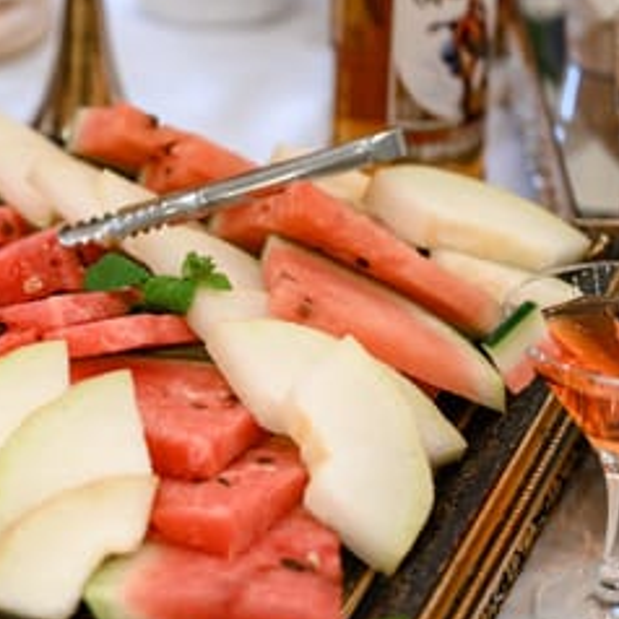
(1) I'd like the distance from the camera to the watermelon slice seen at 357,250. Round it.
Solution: In camera coordinates, the watermelon slice seen at 357,250 has a depth of 1.6 meters.
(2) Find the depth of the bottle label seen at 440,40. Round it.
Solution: The camera's distance to the bottle label seen at 440,40 comes out to 1.9 meters.
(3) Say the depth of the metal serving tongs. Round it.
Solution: The camera depth at the metal serving tongs is 1.6 meters.
